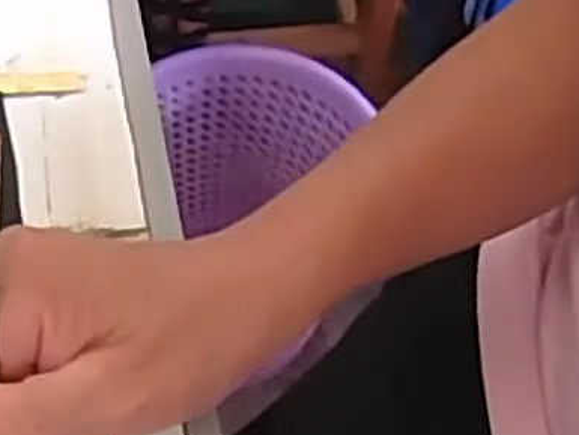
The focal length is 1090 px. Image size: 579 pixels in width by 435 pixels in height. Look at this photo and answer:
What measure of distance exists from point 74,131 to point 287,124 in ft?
2.29

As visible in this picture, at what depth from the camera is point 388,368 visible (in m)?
0.51

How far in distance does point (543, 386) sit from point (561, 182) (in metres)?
0.09

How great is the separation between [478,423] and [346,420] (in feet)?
0.20

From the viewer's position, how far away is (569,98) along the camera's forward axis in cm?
40.0

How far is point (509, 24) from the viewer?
0.43 metres

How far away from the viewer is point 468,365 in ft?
1.70

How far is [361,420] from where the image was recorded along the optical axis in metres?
0.52

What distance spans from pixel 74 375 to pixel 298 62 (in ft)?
2.51

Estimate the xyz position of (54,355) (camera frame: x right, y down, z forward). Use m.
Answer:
(-0.064, 0.038, 0.291)

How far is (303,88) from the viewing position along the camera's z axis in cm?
104.1

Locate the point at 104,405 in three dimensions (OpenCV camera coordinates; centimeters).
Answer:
(-5.0, 5.0, 28.9)

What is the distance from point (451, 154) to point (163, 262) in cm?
11.3

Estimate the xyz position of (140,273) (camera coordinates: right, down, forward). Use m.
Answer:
(-0.043, 0.016, 0.313)

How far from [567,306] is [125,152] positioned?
18.1 centimetres

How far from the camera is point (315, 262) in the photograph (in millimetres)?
333

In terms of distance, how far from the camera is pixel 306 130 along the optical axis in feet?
3.58

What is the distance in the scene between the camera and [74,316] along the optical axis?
29.2cm
